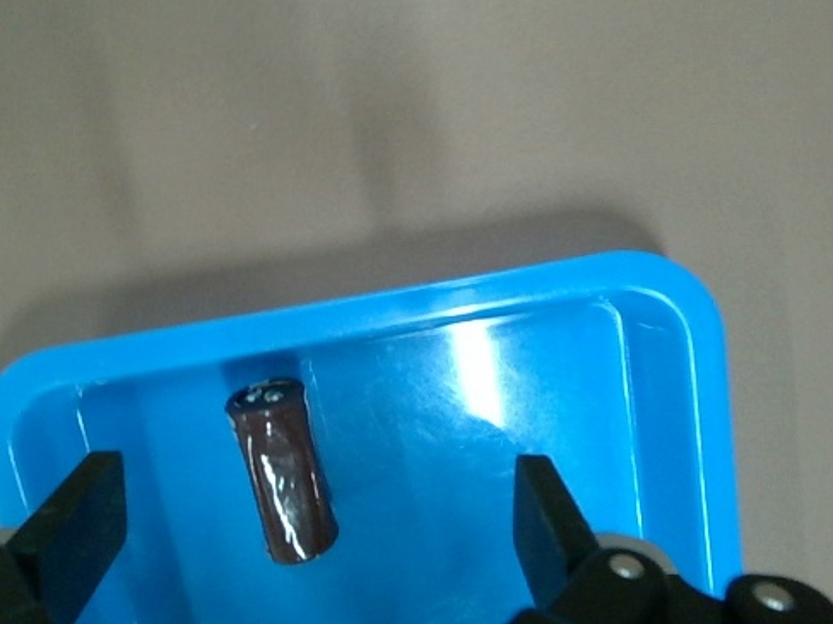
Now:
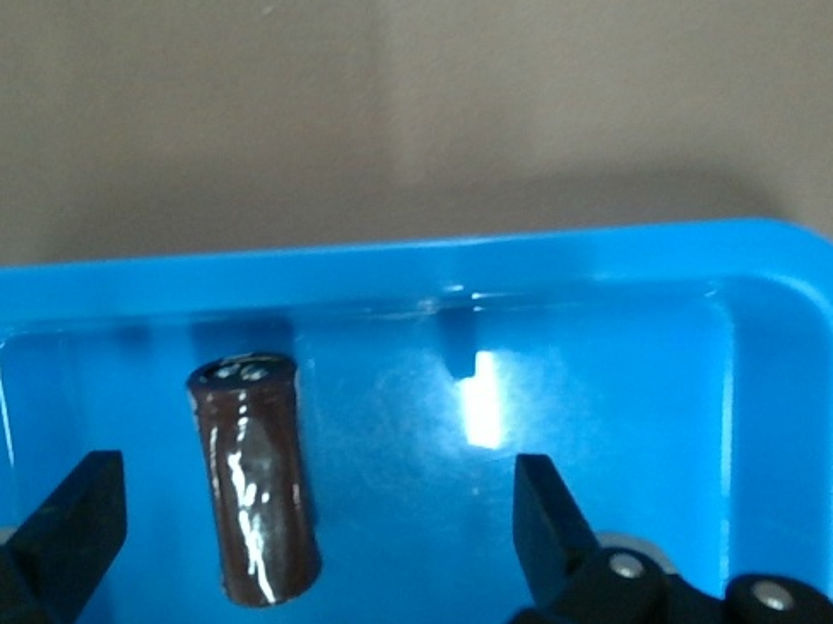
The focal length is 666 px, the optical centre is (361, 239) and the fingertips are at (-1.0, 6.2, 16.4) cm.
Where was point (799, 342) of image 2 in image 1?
[663, 333]
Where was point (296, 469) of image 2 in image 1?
[312, 461]
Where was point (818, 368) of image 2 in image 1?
[677, 351]
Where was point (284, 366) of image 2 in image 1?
[295, 388]
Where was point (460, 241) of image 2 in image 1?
[414, 288]
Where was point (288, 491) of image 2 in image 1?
[307, 478]
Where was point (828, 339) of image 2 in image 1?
[681, 330]
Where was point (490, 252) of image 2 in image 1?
[437, 292]
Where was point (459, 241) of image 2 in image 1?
[413, 288]
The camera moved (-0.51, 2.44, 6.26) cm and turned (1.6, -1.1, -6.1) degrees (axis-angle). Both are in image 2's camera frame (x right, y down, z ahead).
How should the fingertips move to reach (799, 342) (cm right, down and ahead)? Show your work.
Match in image 1: (663, 333)
Lens distortion: small
With the camera's turn undone = (663, 333) rotated by (-1.6, 1.1, 6.1) degrees = (667, 386)
Parallax in x = 667 - 799 = -132 px
Pixels from centre = 667 - 361 = 306 px
Depth = (focal length × move right - pixels from centre × move ahead) / parallax = (666 × (-0.51) - 306 × 6.26) / (-132) = (-339.66 - 1915.56) / (-132) = -2255.22 / (-132) = 17.1 cm
Right of the camera ≈ 11.4 cm
Down from the camera ≈ 2.7 cm
Offset = (right, down, depth) - fingertips = (11.4, 2.7, 17.1) - (-1.0, 6.2, 16.4) = (12.4, -3.5, 0.7) cm
Would closing now pinch that exact spot? no
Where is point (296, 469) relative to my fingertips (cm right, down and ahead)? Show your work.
Match in image 1: (312, 461)
Lens distortion: small
With the camera's turn undone = (312, 461) rotated by (-1.6, 1.1, 6.1) degrees = (300, 476)
Parallax in y = 476 - 469 = 7 px, too small to triangulate
Estimated depth ≈ 17.7 cm
Right of the camera = (x - centre x) × depth / focal length = (296 - 361) × 17.7 / 666 = -1.7 cm
Down from the camera = (y - centre y) × depth / focal length = (469 - 239) × 17.7 / 666 = 6.1 cm
Offset = (right, down, depth) - fingertips = (-1.7, 6.1, 17.7) - (-1.0, 6.2, 16.4) = (-0.7, -0.1, 1.3) cm
Would closing now pinch that exact spot? maybe
